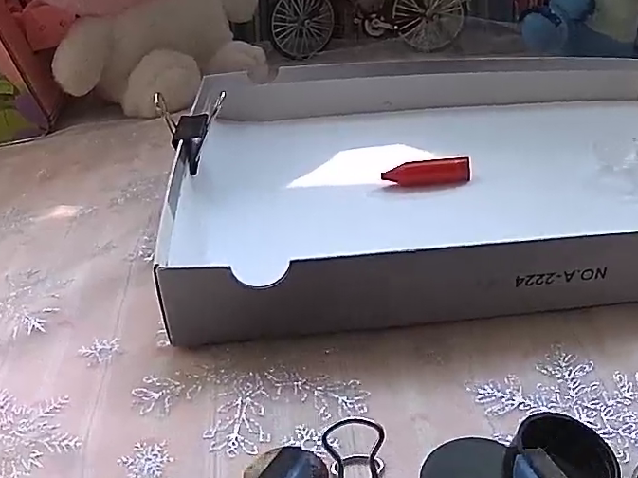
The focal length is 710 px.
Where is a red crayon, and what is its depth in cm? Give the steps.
Location: (444, 172)
Endpoints: (381, 177), (469, 169)
Span in the image = sqrt((469 - 381)**2 + (177 - 169)**2) = 88 px
True span ~ 4.5 cm
Distance = focal length * true span / span in the image = 710 * 4.5 / 88 = 36.3 cm
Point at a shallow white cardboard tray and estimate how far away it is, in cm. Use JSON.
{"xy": [611, 184], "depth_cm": 36.4}
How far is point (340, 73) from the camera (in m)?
0.429
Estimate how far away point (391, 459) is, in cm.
21.2
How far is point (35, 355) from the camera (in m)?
0.244
